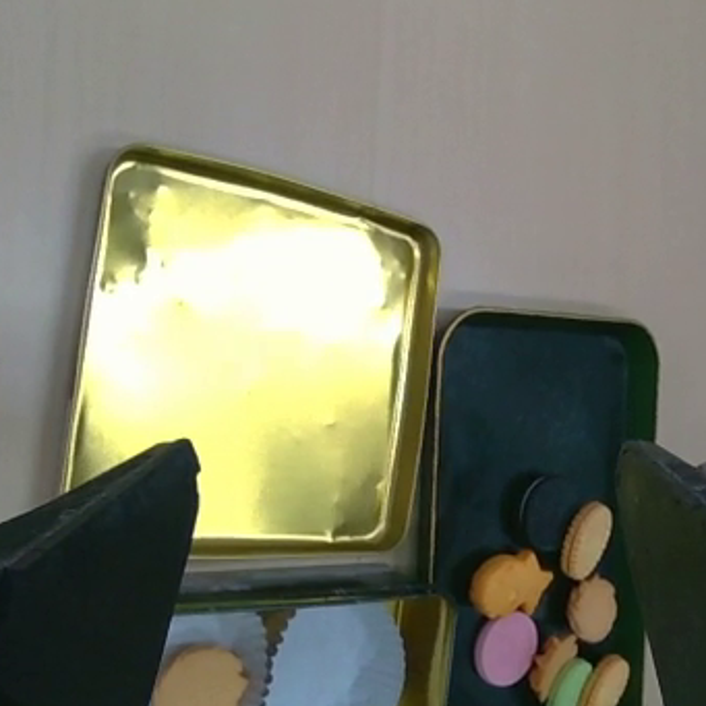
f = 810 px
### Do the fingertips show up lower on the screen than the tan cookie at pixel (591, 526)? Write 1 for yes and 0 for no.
0

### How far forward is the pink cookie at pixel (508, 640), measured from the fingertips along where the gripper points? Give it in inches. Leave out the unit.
3.7

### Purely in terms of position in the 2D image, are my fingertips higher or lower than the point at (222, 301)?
lower

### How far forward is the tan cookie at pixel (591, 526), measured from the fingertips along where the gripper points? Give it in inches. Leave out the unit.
6.1

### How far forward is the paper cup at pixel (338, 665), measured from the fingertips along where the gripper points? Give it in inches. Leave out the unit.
2.3

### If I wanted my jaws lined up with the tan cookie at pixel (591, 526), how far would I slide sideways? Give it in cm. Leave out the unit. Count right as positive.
10.0

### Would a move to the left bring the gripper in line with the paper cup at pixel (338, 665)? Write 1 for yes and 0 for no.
1

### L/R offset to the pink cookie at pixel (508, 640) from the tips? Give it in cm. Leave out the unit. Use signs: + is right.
4.7

